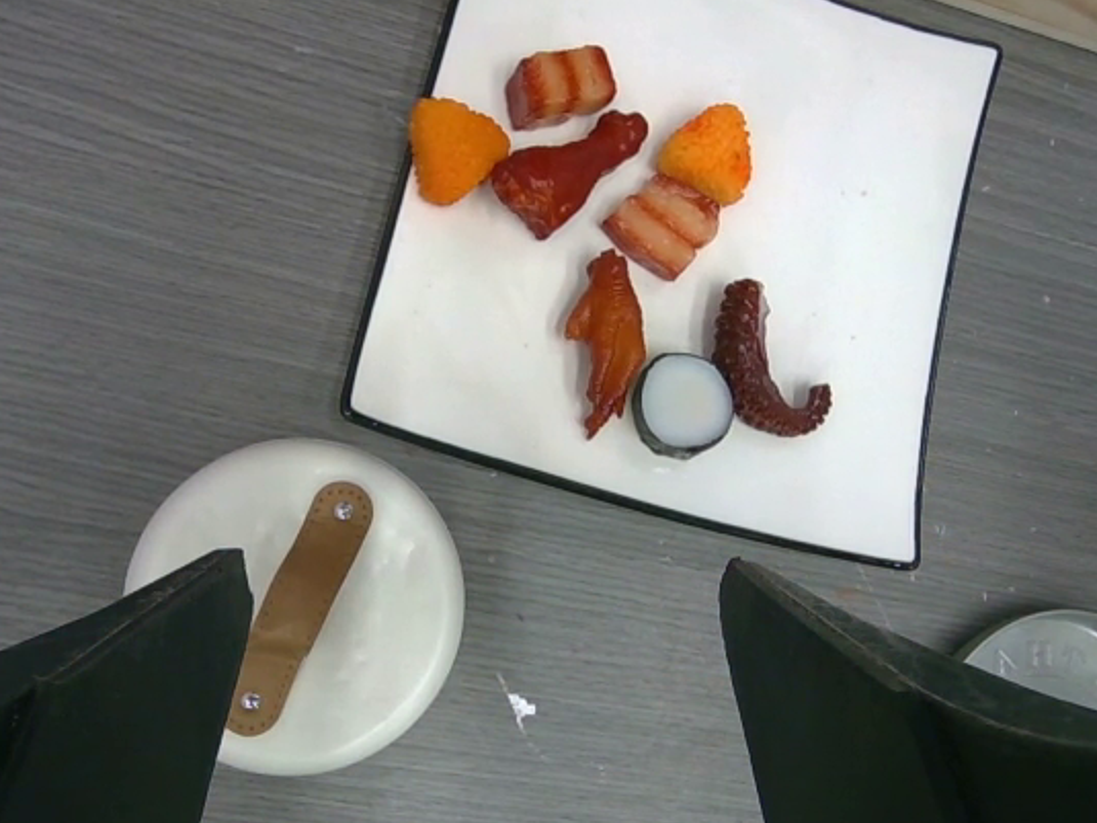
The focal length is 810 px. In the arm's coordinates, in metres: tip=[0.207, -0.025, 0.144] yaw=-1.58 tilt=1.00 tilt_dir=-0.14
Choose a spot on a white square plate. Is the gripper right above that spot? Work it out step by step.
White square plate: pixel (864, 395)
Where the gripper would land: (417, 566)
Error right in the image ≈ 0.169 m
Error up in the image ≈ 0.067 m
Image right, in the arm's axes = (cos(yaw), sin(yaw)) = (cos(-1.58), sin(-1.58)) = (-0.009, -1.000)
Image up, in the arm's axes = (-sin(yaw), cos(yaw)) = (1.000, -0.009)
Move = error right * image right + error up * image up = 0.169 * (-0.009, -1.000) + 0.067 * (1.000, -0.009) = (0.065, -0.170) m
Goal = tip + move = (0.207, -0.025) + (0.065, -0.170) = (0.272, -0.195) m
Length of the move = sqrt(0.065^2 + (-0.170)^2) = 0.182 m
Lined up (within 0.02 m)? 0.182 >= 0.02, so no
